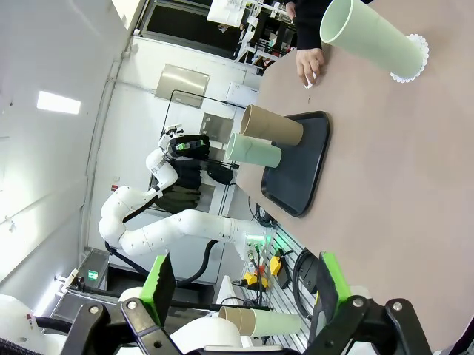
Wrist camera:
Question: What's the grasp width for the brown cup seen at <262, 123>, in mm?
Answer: 71 mm

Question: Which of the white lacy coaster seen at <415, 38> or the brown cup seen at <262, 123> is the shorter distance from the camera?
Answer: the white lacy coaster

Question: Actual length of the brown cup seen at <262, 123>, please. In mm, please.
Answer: 166 mm

